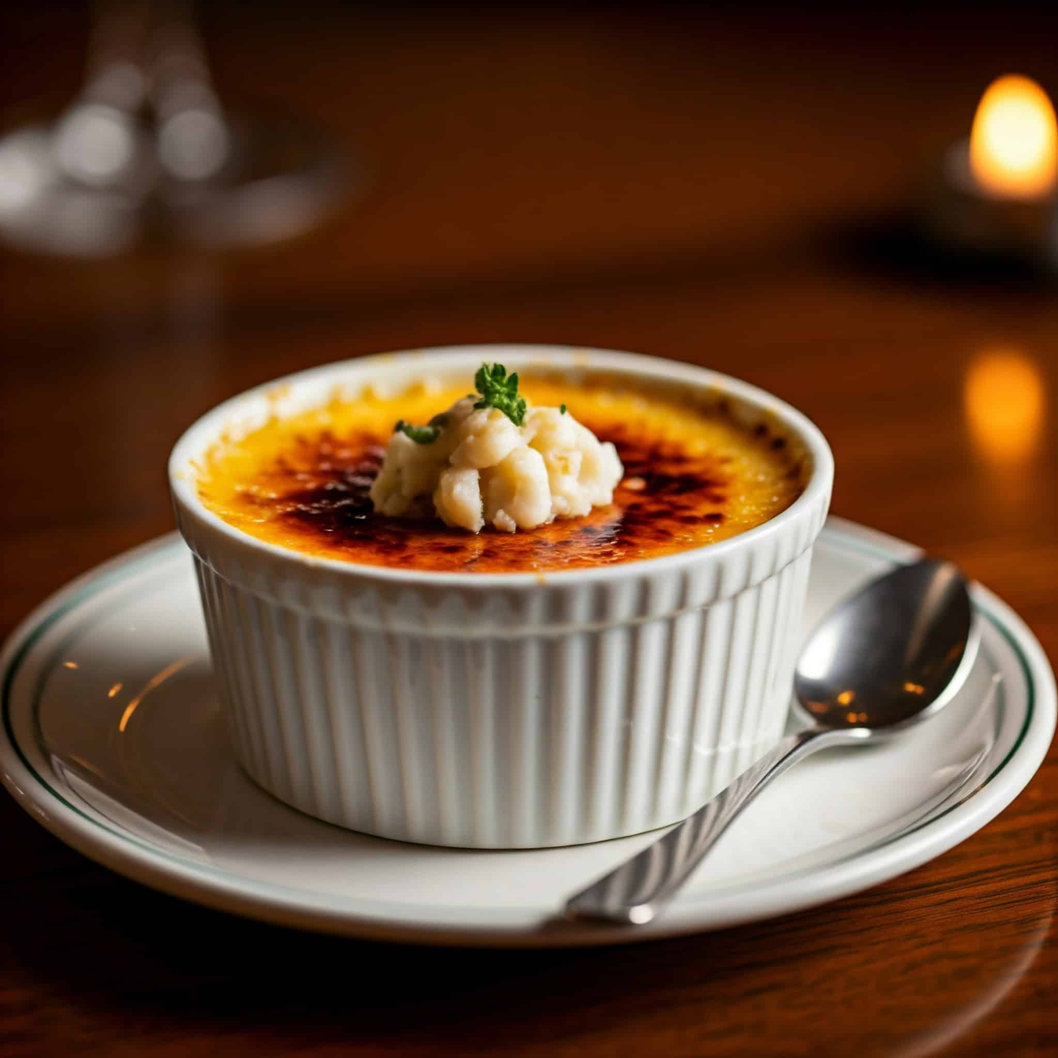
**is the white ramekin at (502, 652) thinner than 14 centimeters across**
yes

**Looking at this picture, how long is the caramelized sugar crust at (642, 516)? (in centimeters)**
I'd say 9.0 centimeters.

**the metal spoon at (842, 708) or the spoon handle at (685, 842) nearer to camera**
the spoon handle

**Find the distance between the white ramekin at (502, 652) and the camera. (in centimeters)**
It's 28.6 centimeters away.

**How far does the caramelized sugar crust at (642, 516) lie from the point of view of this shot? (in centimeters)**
About 31.6 centimeters from the camera.

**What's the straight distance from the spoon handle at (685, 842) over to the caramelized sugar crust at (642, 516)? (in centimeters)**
About 5.5 centimeters apart.

